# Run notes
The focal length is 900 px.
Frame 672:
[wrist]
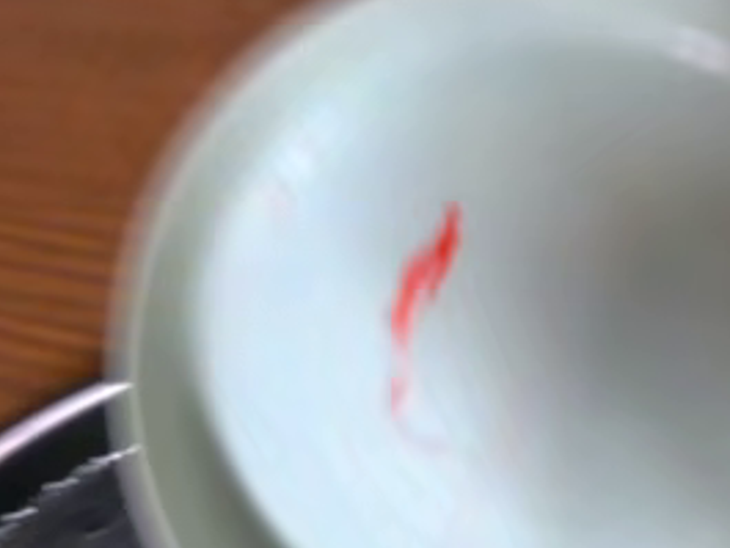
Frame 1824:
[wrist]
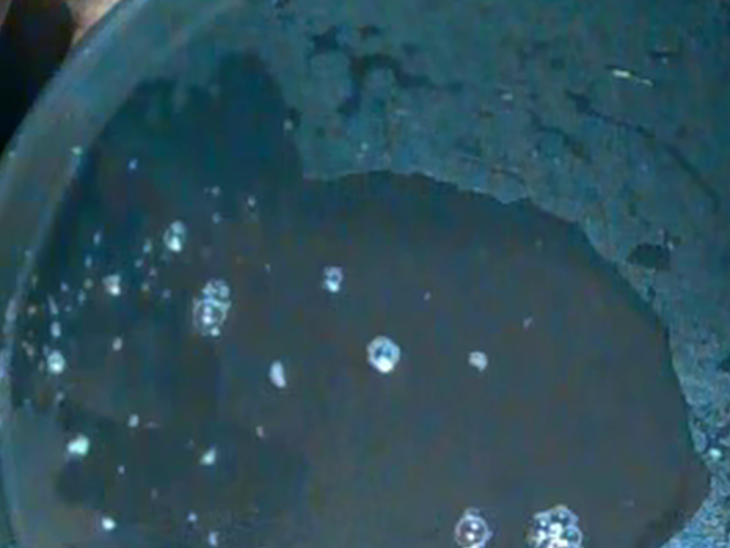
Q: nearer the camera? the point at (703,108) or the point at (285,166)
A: The point at (703,108).
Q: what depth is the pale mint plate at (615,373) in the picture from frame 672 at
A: 19.4 centimeters.
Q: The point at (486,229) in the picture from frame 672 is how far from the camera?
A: 19.8 centimeters.
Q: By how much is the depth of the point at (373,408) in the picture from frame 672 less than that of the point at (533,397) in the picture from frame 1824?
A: 7.8 centimeters.
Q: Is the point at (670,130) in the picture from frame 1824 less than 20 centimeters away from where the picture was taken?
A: No.
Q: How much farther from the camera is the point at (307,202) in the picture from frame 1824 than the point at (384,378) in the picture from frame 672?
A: 12.6 centimeters.
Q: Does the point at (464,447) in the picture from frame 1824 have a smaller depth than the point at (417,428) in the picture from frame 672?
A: No.
